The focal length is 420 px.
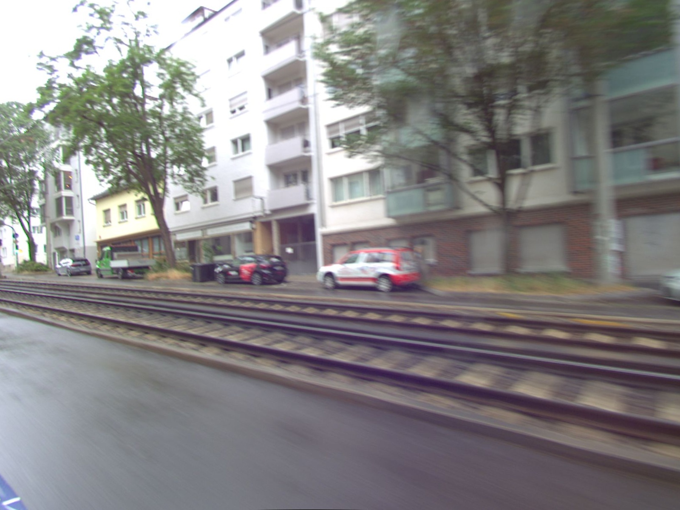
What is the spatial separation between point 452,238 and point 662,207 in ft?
23.5

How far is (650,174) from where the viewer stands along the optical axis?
14296mm

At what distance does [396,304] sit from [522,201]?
5295 millimetres

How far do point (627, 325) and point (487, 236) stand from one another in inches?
411

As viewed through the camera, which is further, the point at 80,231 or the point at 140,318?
the point at 80,231

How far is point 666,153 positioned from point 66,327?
1976 cm

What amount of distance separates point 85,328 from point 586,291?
1331 cm

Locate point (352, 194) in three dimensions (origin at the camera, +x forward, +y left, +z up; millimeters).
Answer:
(22616, -669, 3127)

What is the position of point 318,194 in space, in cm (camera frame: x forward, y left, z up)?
(2361, 122, 332)

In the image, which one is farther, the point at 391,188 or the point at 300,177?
the point at 300,177

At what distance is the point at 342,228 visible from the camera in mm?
22594

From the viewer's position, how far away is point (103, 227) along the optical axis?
40.7 meters

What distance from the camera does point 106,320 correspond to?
36.1ft

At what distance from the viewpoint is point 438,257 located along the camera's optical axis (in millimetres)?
19468

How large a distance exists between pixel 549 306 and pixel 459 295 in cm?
271

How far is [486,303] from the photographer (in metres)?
13.2

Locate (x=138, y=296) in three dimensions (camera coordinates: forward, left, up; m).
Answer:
(17.37, 8.50, -1.68)

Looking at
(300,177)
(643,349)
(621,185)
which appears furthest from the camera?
(300,177)

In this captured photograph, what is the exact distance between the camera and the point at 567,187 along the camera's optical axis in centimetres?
1626

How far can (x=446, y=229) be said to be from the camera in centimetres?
1909

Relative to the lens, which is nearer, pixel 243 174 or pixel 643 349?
pixel 643 349

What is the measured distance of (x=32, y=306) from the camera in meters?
14.9

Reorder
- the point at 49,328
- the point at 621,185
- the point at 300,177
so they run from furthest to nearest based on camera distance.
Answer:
the point at 300,177 → the point at 621,185 → the point at 49,328
